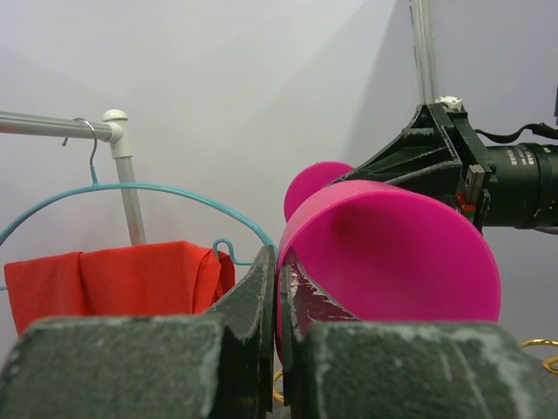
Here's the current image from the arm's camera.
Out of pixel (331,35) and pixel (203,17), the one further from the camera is pixel (331,35).
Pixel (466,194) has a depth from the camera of 19.8 centimetres.
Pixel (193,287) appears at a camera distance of 38.3 centimetres.
